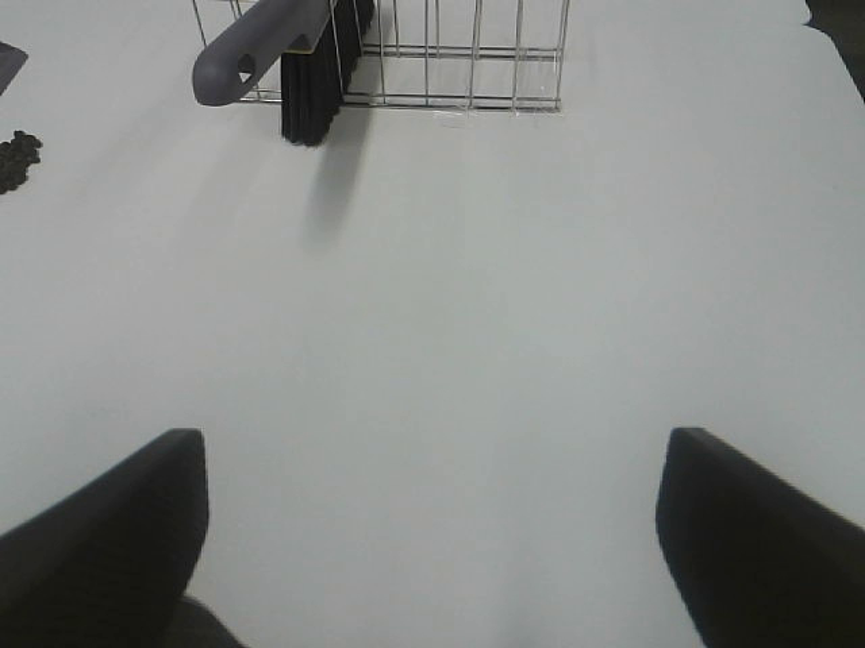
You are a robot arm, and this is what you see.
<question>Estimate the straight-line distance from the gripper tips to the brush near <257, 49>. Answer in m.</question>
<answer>0.347 m</answer>
